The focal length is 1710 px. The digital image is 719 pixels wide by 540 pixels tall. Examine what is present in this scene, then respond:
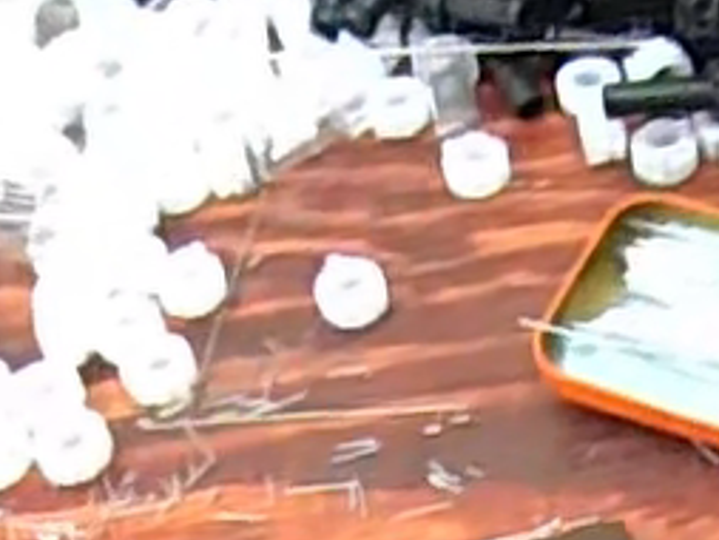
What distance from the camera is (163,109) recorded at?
609mm

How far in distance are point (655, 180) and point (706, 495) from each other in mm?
125

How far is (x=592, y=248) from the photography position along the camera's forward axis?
1.688 ft

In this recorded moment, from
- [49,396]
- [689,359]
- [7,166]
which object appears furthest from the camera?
[7,166]

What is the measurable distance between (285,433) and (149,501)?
44mm

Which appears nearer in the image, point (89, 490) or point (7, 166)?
point (89, 490)

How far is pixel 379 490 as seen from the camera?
496mm

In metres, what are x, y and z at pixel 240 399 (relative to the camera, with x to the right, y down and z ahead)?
(-0.036, 0.039, 0.527)

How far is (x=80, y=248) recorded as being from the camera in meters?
0.571

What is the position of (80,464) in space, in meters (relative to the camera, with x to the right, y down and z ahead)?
(-0.081, 0.058, 0.520)

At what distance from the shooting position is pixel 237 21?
632 millimetres

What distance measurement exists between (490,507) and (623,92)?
0.150 metres

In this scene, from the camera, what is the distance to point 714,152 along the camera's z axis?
550 millimetres

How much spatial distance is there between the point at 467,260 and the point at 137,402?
111mm

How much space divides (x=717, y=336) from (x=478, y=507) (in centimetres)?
8.5

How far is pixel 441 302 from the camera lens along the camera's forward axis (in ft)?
1.762

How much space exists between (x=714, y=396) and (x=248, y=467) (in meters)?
0.138

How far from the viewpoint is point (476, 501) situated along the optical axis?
1.589 feet

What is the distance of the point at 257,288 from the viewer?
1.831 feet

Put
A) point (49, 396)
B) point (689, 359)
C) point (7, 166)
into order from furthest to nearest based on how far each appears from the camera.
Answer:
1. point (7, 166)
2. point (49, 396)
3. point (689, 359)

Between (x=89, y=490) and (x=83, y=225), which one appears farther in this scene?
(x=83, y=225)

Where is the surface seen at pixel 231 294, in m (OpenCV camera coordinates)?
(-0.040, 0.008, 0.558)
